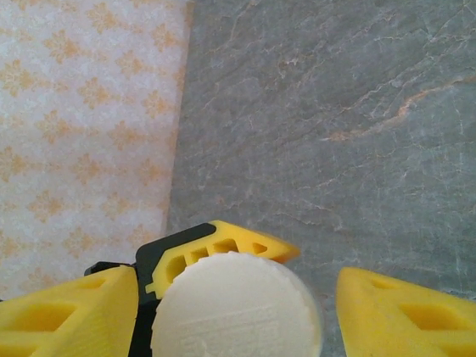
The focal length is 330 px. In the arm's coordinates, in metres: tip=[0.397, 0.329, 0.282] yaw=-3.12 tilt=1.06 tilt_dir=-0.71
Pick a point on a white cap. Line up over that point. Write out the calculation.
White cap: at (237, 309)
Spot straight below the gripper: (237, 283)
Offset right in the image ~ 0.008 m
Offset up in the image ~ -0.005 m
Image right, in the arm's axes = (cos(yaw), sin(yaw)) = (cos(-3.12), sin(-3.12)) = (-1.000, -0.022)
Image up, in the arm's axes = (-sin(yaw), cos(yaw)) = (0.022, -1.000)
Move = offset right * image right + offset up * image up = 0.008 * (-1.000, -0.022) + (-0.005) * (0.022, -1.000) = (-0.008, 0.005) m
Target = tip + move = (0.397, 0.329) + (-0.008, 0.005) = (0.389, 0.334) m
Distance to move = sqrt((-0.008)**2 + 0.005**2) = 0.009 m
Lined up before the move (within 0.02 m)? 0.009 < 0.02, so yes
